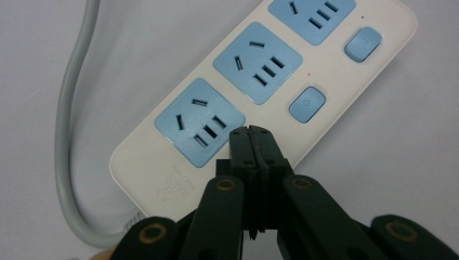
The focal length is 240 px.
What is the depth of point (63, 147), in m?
0.145
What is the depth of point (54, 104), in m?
0.158
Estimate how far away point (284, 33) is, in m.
0.121
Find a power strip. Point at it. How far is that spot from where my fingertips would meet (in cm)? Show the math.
Where the fingertips would meet: at (249, 145), depth ≈ 11.4 cm
Power strip: at (286, 73), depth ≈ 11.7 cm
Forward = object depth − fingertip depth = 11.7 − 11.4 = 0.3 cm
Right of the fingertips ≈ 1.9 cm
Down from the fingertips ≈ -3.6 cm
Straight-line distance = √(forward² + right² + down²) = √(0.3² + 1.9² + (-3.6)²) = 4.1 cm
